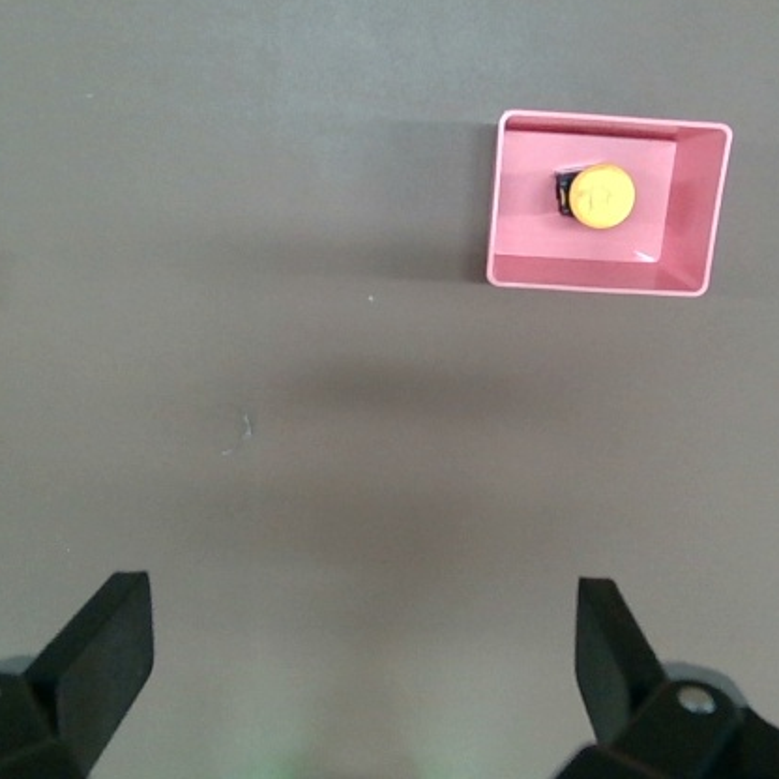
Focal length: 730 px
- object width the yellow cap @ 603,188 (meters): 0.039
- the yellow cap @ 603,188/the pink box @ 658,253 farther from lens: pink box
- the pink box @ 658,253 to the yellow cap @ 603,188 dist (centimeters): 11.8
